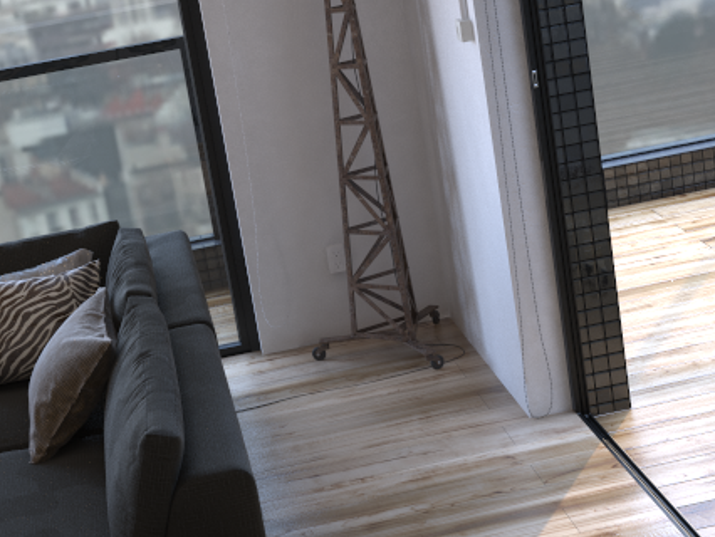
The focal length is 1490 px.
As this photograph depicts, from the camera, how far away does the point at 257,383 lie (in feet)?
16.7

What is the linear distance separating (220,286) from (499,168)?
4.71 feet

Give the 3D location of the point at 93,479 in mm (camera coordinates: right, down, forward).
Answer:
(-644, 511, 3644)

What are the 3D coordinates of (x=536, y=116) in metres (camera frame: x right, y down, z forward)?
(0.50, -0.43, 4.22)

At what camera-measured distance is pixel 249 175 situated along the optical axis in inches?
203

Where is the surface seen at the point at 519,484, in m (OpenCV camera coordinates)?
(0.43, 0.58, 4.10)

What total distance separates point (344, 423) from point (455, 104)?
3.43 feet

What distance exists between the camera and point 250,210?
519 centimetres

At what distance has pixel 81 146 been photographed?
510 cm

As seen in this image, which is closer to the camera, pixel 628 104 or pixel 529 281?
pixel 529 281

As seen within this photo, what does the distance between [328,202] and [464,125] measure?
0.83 metres

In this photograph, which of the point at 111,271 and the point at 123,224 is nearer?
the point at 111,271

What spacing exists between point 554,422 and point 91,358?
4.76 ft

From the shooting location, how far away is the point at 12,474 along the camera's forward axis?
3718 millimetres

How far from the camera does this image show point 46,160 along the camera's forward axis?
5089mm

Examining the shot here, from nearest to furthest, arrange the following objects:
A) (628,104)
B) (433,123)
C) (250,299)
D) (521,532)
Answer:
1. (521,532)
2. (433,123)
3. (250,299)
4. (628,104)

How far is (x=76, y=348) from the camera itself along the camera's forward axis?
379 centimetres

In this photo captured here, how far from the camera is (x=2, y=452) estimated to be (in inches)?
157

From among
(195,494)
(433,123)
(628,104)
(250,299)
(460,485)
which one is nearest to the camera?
(195,494)

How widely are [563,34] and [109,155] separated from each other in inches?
68.5

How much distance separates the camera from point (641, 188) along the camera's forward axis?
6.51 m

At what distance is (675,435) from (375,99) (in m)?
1.58

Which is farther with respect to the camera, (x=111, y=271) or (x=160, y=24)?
(x=160, y=24)
